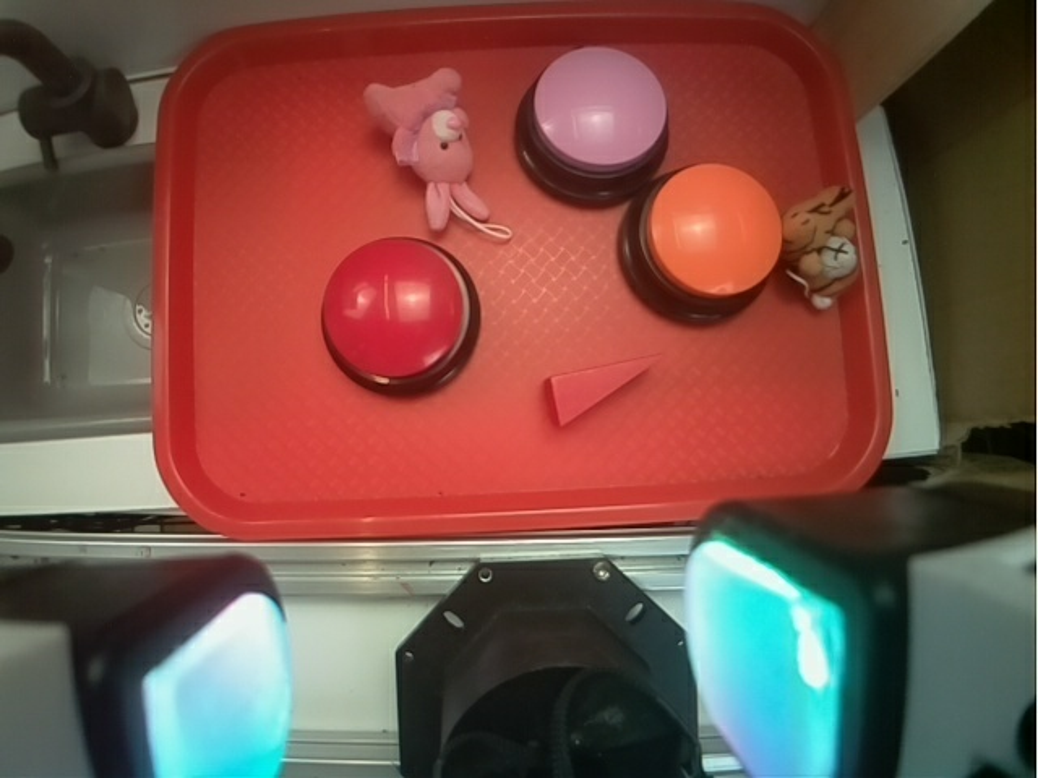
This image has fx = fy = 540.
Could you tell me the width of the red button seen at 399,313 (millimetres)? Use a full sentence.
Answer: The physical width of the red button seen at 399,313 comes out to 82 millimetres.
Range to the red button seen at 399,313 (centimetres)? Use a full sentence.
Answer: The distance from the camera to the red button seen at 399,313 is 27.1 centimetres.
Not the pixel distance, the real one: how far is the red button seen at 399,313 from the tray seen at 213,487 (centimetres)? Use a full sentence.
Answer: The estimated distance from the tray seen at 213,487 to the red button seen at 399,313 is 14.4 centimetres.
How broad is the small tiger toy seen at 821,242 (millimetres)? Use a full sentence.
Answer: The physical width of the small tiger toy seen at 821,242 comes out to 39 millimetres.
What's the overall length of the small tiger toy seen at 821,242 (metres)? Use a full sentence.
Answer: The estimate for the length of the small tiger toy seen at 821,242 is 0.064 metres.
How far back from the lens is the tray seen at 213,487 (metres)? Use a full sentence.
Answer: Seen from the camera, the tray seen at 213,487 lies at a depth of 0.292 metres.
